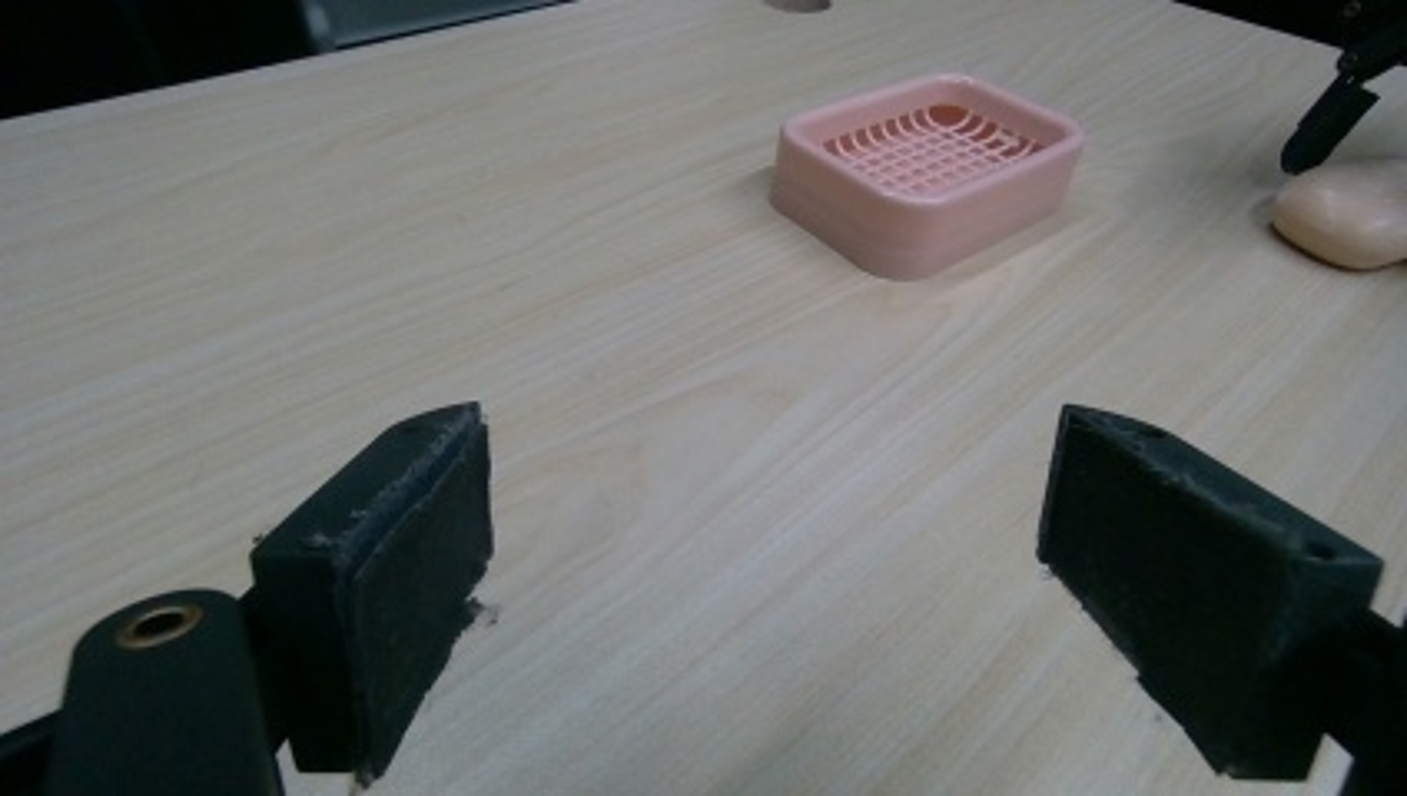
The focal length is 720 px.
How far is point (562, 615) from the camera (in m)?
0.182
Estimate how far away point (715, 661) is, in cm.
17.6
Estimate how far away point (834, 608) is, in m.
0.187
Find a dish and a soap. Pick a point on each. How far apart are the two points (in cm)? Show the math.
Dish: pixel (897, 233), depth ~ 27.3 cm
Soap: pixel (1352, 217), depth ~ 29.8 cm
Difference in the image plane ~ 19.8 cm
Depth difference = 29.8 - 27.3 = 2.5 cm
Straight-line distance = sqrt(difference in the image plane**2 + depth difference**2) = sqrt(19.8**2 + 2.5**2) = 20.0 cm
